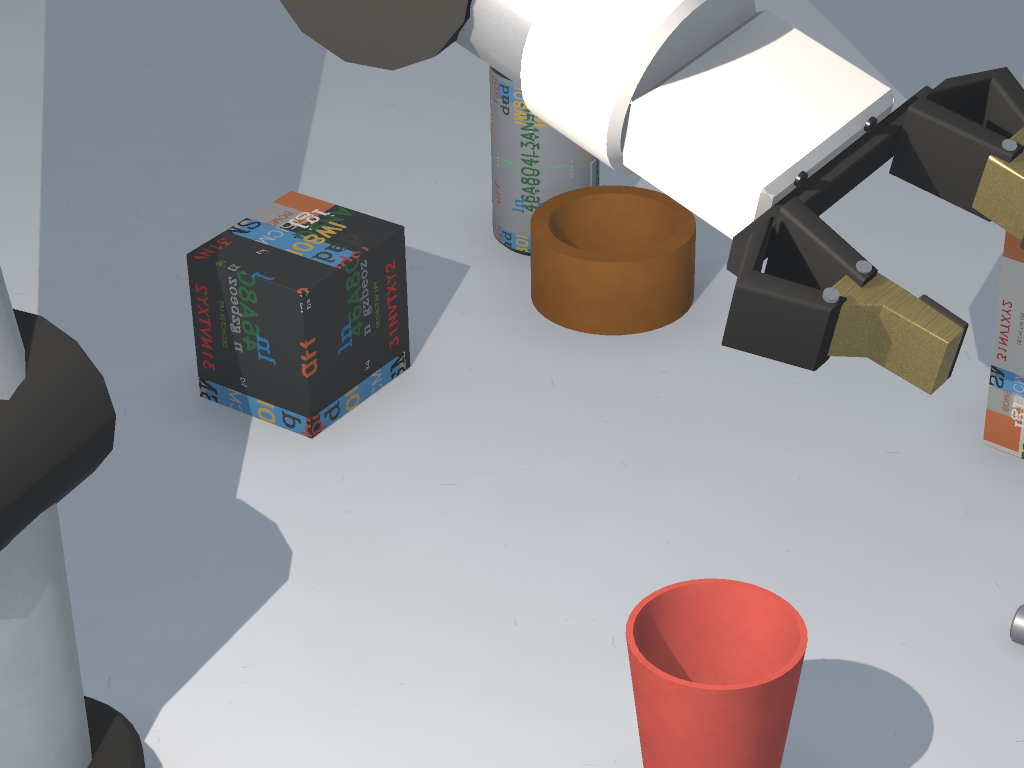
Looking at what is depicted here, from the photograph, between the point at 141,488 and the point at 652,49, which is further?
the point at 141,488

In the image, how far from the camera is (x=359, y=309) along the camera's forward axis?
127.0 centimetres

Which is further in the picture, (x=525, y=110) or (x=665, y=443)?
(x=525, y=110)

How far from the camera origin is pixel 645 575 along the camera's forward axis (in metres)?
1.159

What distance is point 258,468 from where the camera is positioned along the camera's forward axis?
1.245 meters

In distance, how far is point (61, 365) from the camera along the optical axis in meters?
0.907

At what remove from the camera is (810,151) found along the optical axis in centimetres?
68.1

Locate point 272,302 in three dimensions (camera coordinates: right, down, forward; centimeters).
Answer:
(-12.6, -4.3, 123.7)

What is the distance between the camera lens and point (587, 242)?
142.1 cm

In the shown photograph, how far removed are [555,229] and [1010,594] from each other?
0.388 metres

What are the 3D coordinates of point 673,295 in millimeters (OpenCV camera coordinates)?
(94, -51, 1361)

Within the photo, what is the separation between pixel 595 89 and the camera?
2.277 feet

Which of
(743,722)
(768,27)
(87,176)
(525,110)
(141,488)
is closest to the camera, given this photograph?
(768,27)

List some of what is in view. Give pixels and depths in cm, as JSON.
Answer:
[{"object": "box", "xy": [300, 312], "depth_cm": 122.8}]

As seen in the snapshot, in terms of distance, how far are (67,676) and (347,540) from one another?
25.4 cm

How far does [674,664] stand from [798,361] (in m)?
0.370

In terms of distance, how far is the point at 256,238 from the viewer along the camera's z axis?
127.2 centimetres
